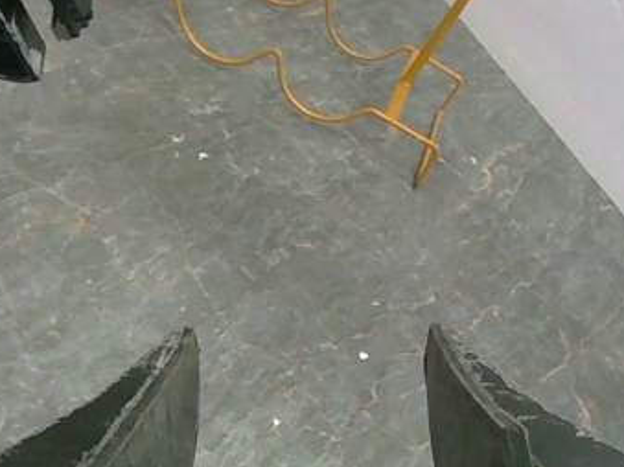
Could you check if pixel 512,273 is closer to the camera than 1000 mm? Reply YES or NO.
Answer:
YES.
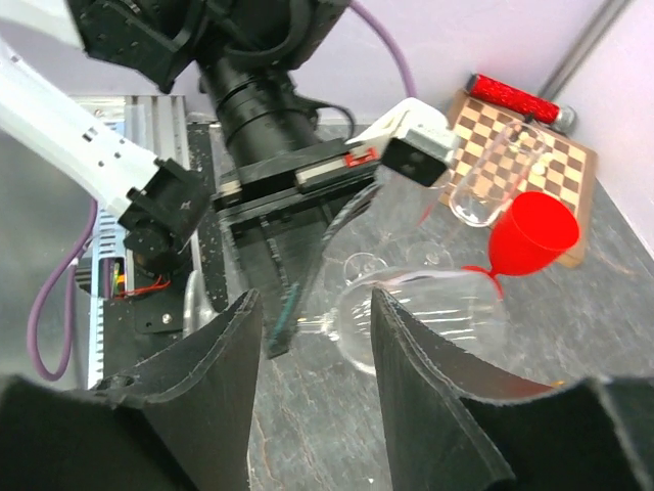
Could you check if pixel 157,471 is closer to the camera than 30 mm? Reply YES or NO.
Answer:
NO.
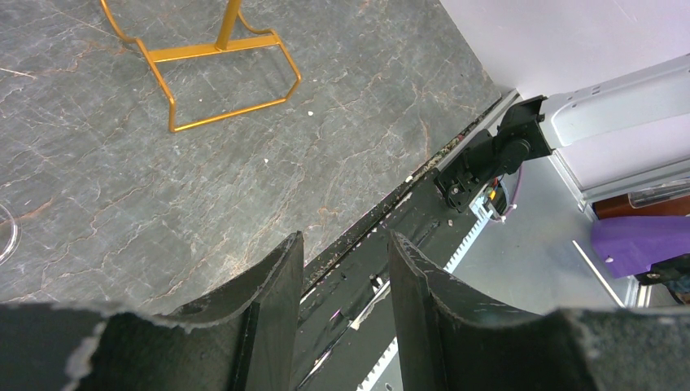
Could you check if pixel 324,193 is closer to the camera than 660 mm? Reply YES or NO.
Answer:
YES.
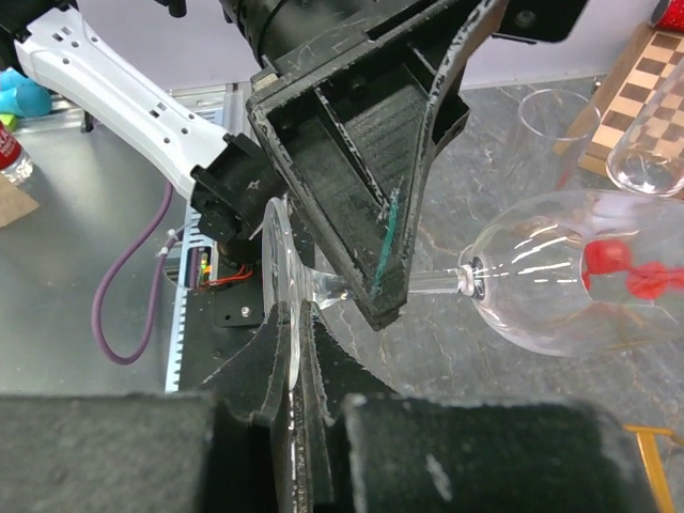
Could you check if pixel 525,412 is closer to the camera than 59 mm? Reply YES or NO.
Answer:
YES.
